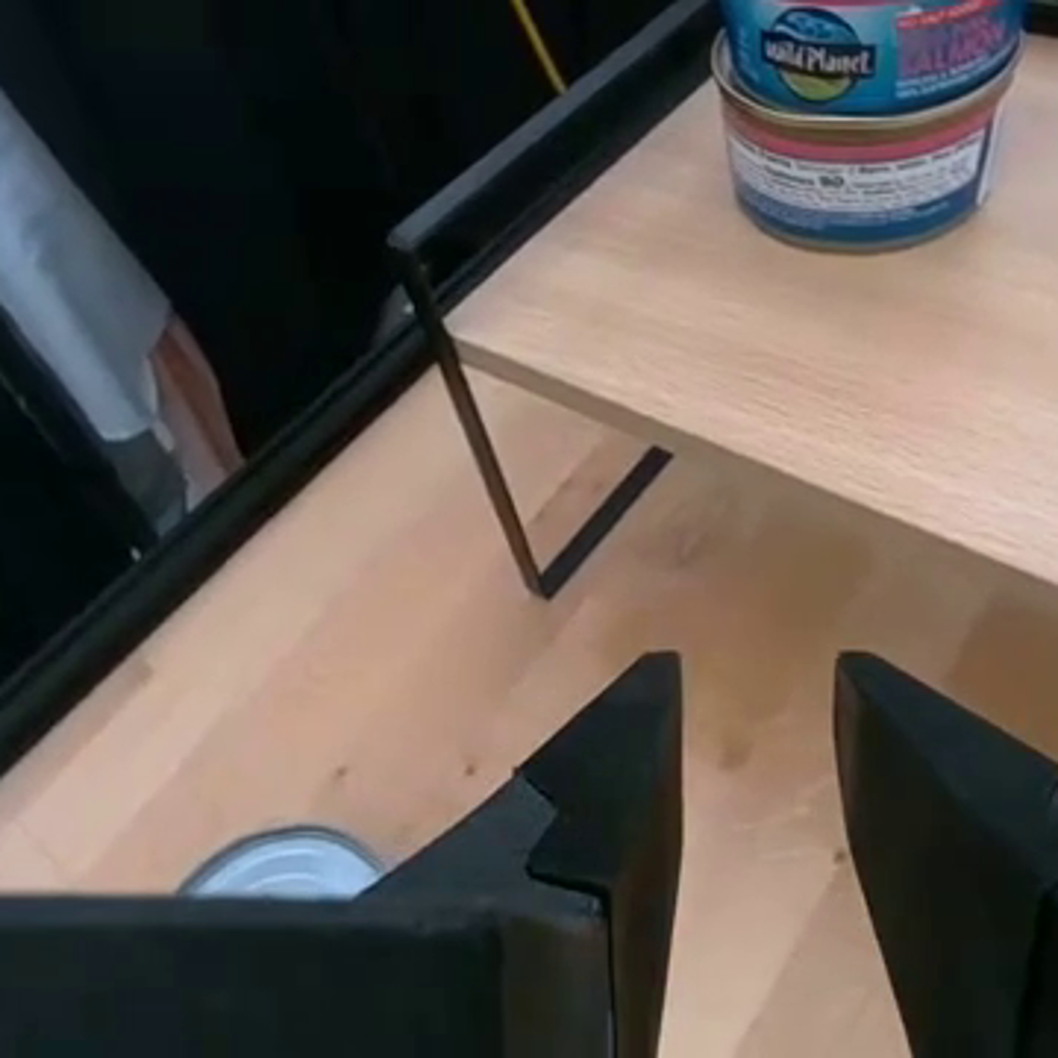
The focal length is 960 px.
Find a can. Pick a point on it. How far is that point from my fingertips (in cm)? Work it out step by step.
Where the fingertips would meet: pixel (745, 704), depth ~ 11.0 cm
Can: pixel (847, 180), depth ~ 26.6 cm
Ahead = object depth - fingertip depth = 26.6 - 11.0 = 15.6 cm
Right of the fingertips ~ 4.3 cm
Down from the fingertips ~ -11.9 cm
Straight-line distance = sqrt(ahead**2 + right**2 + down**2) = sqrt(15.6**2 + 4.3**2 + (-11.9)**2) = 20.1 cm
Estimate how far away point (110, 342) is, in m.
1.270
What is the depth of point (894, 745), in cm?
8.2
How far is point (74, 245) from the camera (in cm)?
116.4
